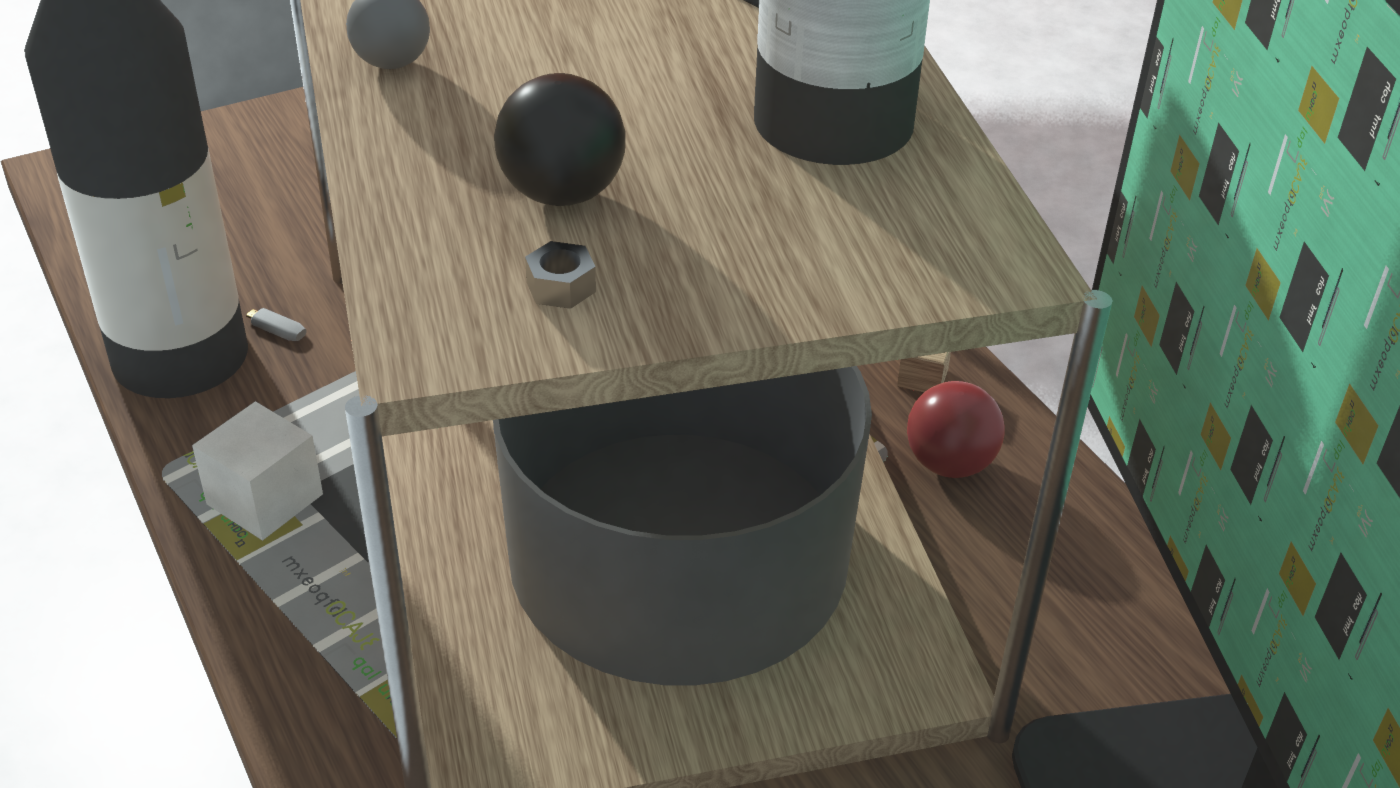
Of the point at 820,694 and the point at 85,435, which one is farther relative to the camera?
the point at 85,435

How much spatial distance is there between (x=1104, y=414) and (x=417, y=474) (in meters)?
0.401

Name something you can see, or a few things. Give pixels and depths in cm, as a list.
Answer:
- ball (388,31): 79.5 cm
- pot (687,488): 99.7 cm

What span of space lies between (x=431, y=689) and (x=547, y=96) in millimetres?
344

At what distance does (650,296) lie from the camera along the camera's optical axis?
694 millimetres

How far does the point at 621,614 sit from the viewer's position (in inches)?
33.83

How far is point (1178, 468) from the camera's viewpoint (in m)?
0.832

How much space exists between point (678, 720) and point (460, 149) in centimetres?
31.6

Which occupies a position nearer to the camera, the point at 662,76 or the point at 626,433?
the point at 662,76

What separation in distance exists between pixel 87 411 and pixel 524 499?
1332 mm

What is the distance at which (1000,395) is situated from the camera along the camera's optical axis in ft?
3.603

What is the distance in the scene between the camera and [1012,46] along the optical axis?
2712 mm

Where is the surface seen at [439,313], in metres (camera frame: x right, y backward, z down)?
(-0.106, -0.682, -0.033)

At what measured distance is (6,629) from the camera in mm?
1762

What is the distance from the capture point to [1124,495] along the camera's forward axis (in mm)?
1032

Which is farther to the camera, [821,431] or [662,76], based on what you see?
[821,431]

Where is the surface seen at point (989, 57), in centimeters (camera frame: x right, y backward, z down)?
(46.2, -268.4, -53.7)

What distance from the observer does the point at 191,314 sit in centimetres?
104.3
